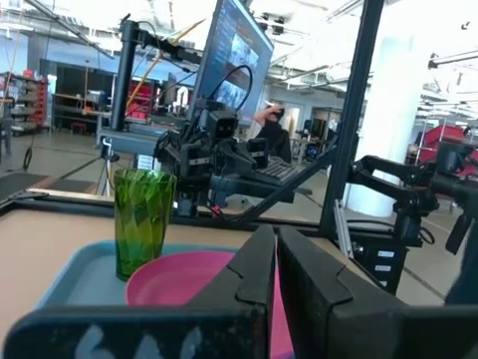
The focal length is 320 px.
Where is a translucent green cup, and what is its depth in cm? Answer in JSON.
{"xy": [142, 185], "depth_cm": 45.2}
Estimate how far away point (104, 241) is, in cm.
52.6
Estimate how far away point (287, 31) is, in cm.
478.8
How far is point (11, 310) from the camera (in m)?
0.37
